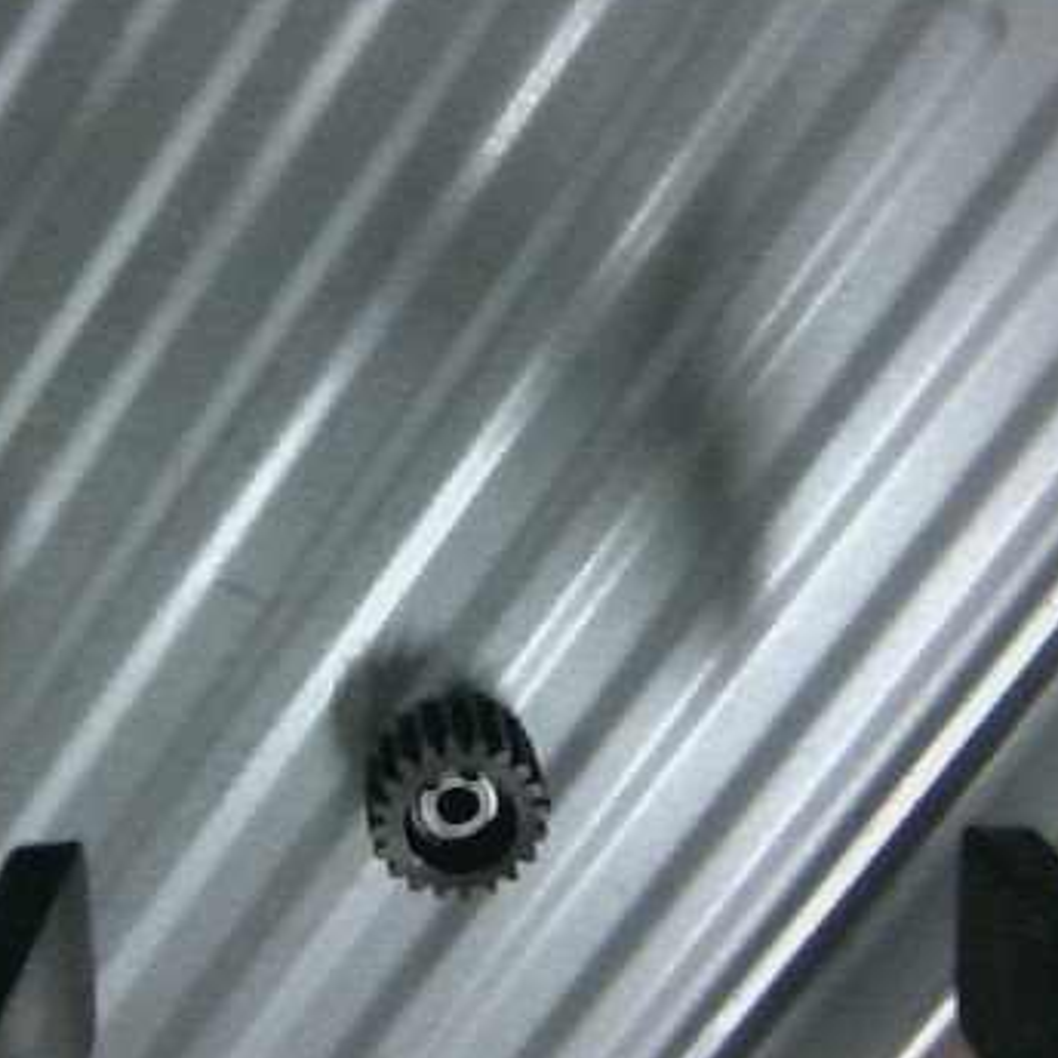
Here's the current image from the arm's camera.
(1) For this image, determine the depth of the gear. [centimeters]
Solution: Its depth is about 17.1 cm.
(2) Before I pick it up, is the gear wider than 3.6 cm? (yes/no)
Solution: no
